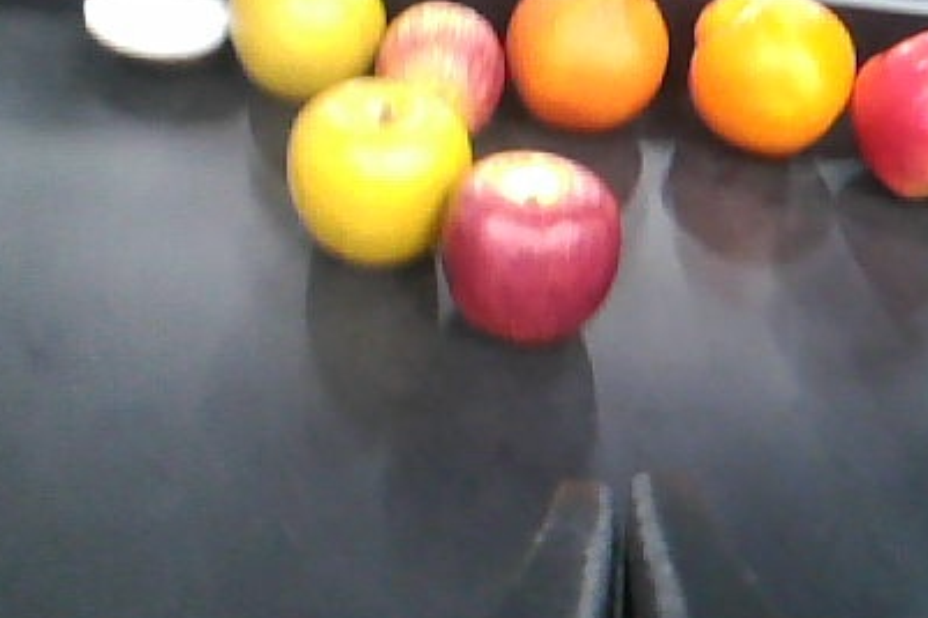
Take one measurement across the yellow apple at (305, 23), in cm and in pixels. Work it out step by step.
True size ≈ 8.0 cm
Opposite edges: (232, 23), (385, 23)
Size in pixels = 385 − 232 = 153 px
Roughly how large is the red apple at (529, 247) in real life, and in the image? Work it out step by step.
True size ≈ 8.4 cm
Opposite edges: (495, 334), (565, 158)
Size in pixels = √((565 − 495)² + (334 − 158)²) = 189 px
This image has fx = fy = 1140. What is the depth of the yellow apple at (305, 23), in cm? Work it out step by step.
Distance from the camera = focal length × true size / size in pixels = 1140 × 8.0 / 153 = 59.6 cm
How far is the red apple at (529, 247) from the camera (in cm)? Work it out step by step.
Distance from the camera = focal length × true size / size in pixels = 1140 × 8.4 / 189 = 50.7 cm
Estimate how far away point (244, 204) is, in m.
0.561
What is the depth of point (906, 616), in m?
0.424
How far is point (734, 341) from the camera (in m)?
0.544
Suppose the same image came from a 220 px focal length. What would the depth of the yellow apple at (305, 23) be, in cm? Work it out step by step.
Distance from the camera = focal length × true size / size in pixels = 220 × 8.0 / 153 = 11.5 cm
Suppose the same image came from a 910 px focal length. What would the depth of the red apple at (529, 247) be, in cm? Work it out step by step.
Distance from the camera = focal length × true size / size in pixels = 910 × 8.4 / 189 = 40.4 cm
